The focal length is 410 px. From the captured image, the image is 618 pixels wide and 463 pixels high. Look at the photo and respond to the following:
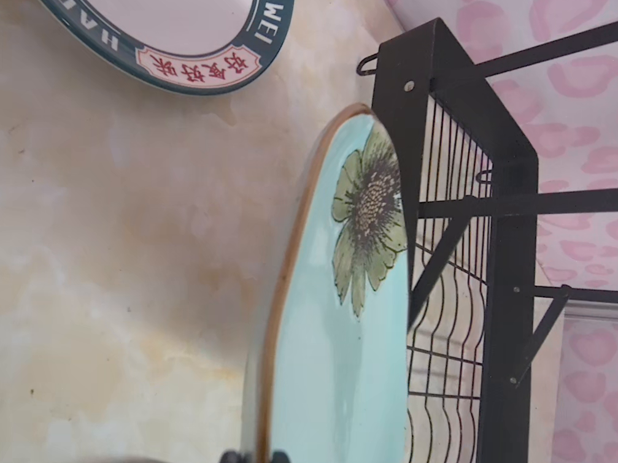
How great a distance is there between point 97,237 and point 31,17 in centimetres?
10.5

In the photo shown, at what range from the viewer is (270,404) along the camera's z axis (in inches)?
3.41

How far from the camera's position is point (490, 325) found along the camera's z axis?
0.527 metres

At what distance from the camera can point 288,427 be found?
0.122 m

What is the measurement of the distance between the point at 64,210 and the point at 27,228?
19 mm

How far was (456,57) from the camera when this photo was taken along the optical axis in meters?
0.386

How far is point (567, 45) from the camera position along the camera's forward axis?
27.7cm

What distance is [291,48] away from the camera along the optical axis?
0.324 meters

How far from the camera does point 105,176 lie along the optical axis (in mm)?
208

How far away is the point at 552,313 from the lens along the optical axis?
48.8 cm

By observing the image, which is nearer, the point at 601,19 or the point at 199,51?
the point at 199,51

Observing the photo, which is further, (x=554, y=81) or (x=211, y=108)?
(x=554, y=81)

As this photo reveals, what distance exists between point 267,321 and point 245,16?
0.240m

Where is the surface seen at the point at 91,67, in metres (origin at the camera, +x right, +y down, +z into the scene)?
(-0.116, -0.082, 0.206)

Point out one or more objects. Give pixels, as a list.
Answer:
- teal plate [342,414]

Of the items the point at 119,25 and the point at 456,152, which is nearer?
the point at 119,25

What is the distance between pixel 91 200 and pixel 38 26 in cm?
8.2

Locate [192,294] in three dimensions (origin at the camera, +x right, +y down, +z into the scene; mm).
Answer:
(-73, 36, 245)
